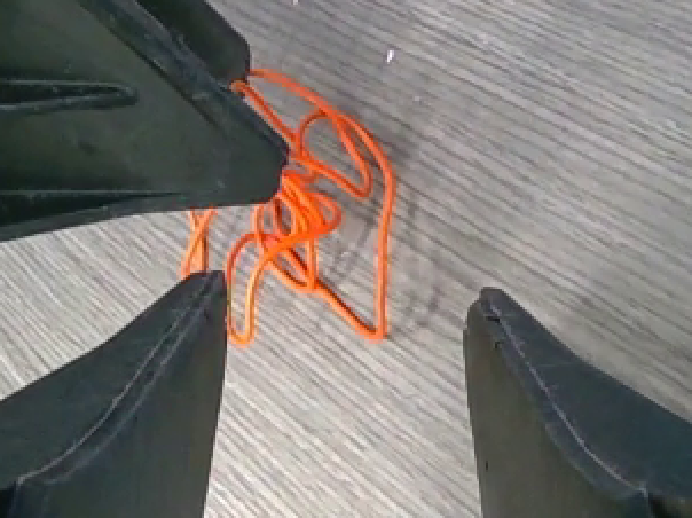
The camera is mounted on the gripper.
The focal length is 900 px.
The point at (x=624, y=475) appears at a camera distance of 7.3 cm.
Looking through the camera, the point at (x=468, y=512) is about 20.0 cm away.
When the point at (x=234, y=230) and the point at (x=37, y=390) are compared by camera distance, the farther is the point at (x=234, y=230).
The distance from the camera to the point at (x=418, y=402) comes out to 20.8 cm.
